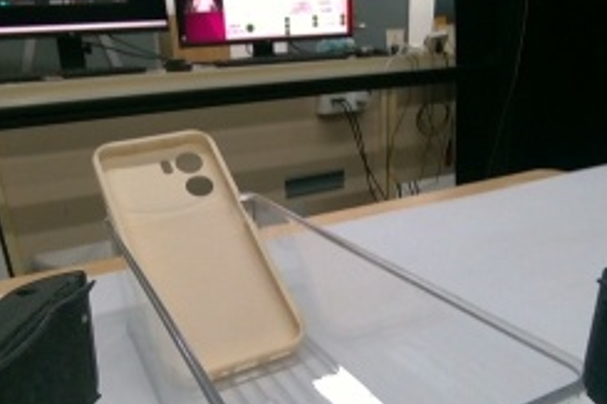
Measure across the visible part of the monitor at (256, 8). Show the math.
Actual size ≈ 61.9 cm
Edges: (174, 8), (350, 8)
Size in the image = 350 - 174 = 176 px
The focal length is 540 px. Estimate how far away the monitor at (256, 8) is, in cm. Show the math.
Depth = focal length × actual size / size in the image = 540 × 61.9 / 176 = 189.9 cm
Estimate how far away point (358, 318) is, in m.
0.259
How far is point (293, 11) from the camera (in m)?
1.841
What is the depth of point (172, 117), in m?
1.454
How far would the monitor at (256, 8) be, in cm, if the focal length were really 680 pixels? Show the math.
Depth = focal length × actual size / size in the image = 680 × 61.9 / 176 = 239.2 cm
